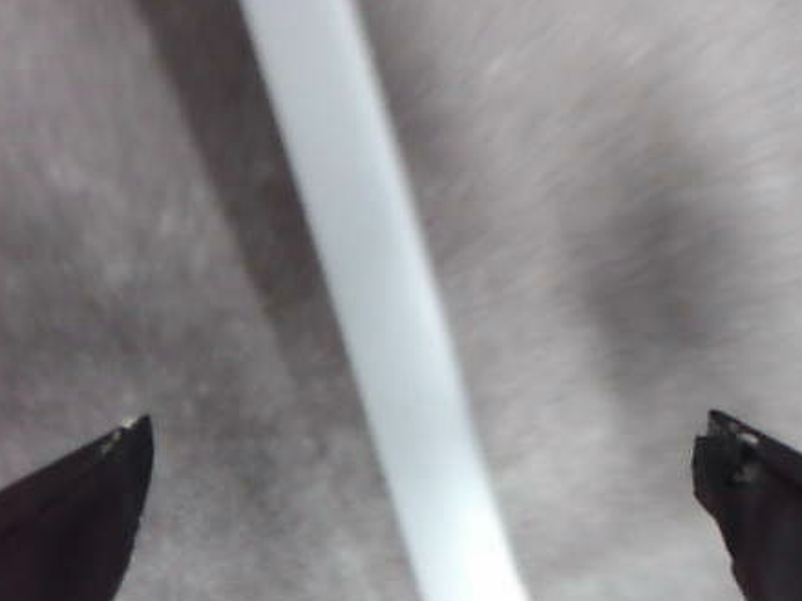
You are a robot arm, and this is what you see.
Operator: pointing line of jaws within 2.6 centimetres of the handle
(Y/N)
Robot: Y
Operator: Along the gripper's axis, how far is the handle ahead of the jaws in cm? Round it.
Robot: 4 centimetres
